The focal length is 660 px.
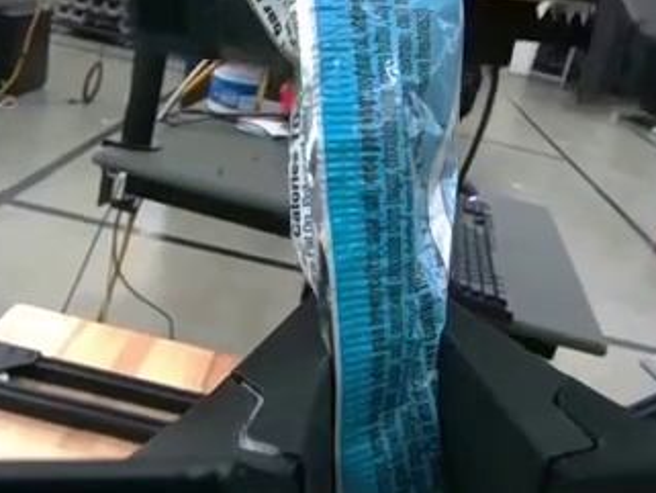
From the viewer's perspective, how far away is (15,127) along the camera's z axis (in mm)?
3682

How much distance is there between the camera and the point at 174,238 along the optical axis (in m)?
2.97

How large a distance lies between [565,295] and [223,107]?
2.309ft

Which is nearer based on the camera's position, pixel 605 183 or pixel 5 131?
pixel 5 131

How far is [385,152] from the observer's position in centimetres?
8.2

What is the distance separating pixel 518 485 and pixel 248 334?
92.84 inches

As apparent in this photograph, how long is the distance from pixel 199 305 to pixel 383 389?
2.46 meters

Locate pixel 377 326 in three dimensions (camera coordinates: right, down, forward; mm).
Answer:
(6, 10, 84)

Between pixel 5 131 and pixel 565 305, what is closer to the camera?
pixel 565 305

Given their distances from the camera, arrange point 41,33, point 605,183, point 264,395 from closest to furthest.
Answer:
point 264,395
point 41,33
point 605,183

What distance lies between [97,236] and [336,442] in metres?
2.87

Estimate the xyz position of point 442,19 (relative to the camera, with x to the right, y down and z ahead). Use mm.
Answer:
(14, -28, 82)

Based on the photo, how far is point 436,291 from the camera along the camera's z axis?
0.09m

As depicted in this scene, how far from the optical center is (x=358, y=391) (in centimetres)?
8.4

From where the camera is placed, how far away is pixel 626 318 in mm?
3063

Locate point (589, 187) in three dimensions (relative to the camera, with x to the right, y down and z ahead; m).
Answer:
(1.944, -0.444, 4.928)

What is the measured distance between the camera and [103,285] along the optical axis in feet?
8.03

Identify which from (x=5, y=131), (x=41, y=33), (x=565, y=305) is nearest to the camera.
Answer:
(x=565, y=305)

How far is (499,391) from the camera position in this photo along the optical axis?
7.2cm

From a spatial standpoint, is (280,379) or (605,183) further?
(605,183)

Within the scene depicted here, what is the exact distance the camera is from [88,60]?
16.243ft

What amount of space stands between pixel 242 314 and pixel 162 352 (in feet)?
5.67

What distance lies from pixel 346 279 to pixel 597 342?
931 millimetres
